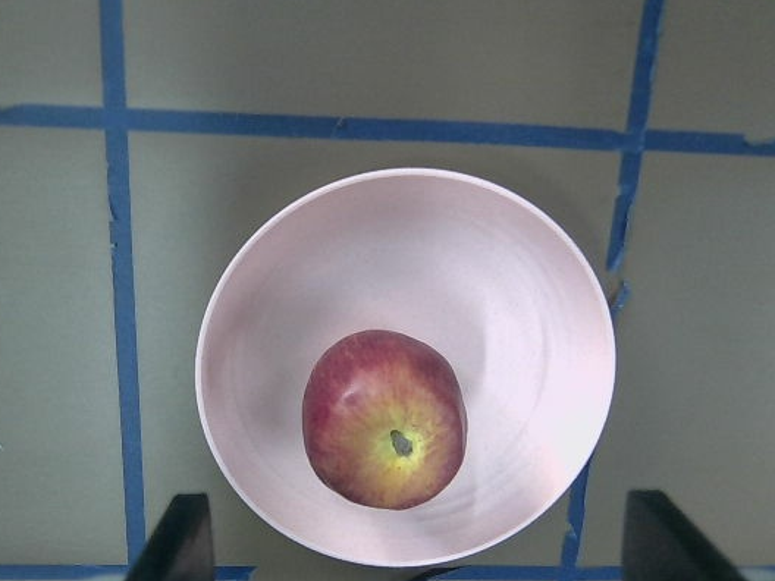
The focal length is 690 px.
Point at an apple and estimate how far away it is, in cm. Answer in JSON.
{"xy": [385, 421], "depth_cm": 27.4}
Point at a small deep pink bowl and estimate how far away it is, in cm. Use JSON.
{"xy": [436, 256], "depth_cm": 32.2}
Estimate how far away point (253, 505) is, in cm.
32.9
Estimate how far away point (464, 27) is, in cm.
30.1
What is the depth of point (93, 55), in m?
0.29
